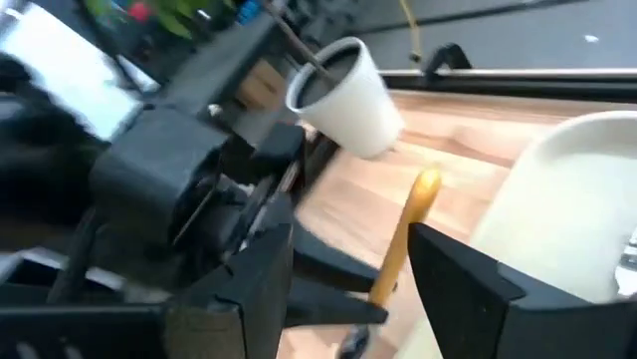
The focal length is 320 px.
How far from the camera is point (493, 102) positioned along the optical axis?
41.1cm

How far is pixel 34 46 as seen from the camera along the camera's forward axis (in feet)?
6.795

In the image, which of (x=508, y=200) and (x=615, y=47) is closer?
(x=508, y=200)

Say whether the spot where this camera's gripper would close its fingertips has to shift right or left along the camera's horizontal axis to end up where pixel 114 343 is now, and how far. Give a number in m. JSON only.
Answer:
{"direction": "left", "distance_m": 0.034}

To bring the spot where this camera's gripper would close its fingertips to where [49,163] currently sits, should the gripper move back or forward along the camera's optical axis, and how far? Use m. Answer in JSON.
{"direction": "forward", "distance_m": 0.027}

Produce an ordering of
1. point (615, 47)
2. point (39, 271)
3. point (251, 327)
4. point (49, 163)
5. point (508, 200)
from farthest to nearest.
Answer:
point (39, 271)
point (615, 47)
point (508, 200)
point (49, 163)
point (251, 327)

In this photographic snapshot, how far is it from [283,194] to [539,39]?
1823 millimetres

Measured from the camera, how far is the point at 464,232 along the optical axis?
34.0 centimetres

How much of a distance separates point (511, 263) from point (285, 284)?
27.6 cm

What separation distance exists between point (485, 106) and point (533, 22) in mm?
1606

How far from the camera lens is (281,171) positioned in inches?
7.64

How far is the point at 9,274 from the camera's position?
100.80 inches

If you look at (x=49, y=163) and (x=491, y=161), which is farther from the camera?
(x=491, y=161)

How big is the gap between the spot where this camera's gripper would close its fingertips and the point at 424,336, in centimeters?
23.2

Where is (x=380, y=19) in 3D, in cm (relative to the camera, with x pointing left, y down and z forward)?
(-47.3, -135.1, 272.1)

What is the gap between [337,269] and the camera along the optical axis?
17.2cm

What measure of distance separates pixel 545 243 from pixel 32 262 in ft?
11.948

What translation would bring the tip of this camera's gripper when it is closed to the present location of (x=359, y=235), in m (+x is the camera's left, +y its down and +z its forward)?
(-0.036, 0.057, 0.321)

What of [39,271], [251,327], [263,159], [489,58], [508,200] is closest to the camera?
[251,327]

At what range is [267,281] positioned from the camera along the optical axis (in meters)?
0.072

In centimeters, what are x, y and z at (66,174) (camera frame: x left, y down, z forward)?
(11.8, -0.2, 14.5)

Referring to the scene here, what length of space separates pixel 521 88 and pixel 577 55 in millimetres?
1334

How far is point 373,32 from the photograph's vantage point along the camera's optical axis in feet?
8.812

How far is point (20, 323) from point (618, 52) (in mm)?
1750

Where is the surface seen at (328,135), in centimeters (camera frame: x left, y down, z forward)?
(-0.6, -6.3, 46.8)

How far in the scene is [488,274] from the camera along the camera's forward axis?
2.73 inches

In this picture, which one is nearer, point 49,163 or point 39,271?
point 49,163
